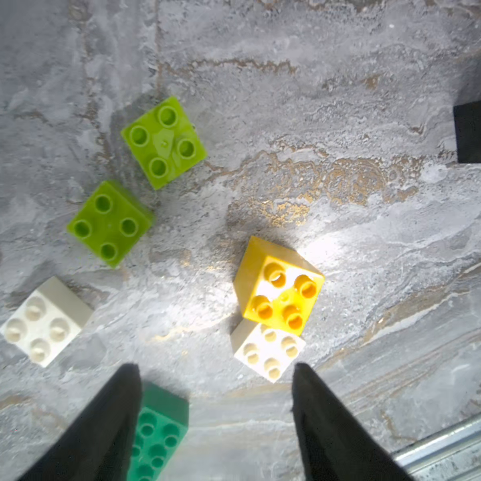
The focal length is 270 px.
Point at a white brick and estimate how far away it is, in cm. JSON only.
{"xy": [52, 316], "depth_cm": 14.7}
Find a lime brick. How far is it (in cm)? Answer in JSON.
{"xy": [162, 139], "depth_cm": 13.2}
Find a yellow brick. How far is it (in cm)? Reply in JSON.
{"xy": [276, 283], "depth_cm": 12.9}
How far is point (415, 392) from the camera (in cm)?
19.3
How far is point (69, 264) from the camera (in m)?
0.162
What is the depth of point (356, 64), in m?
0.146
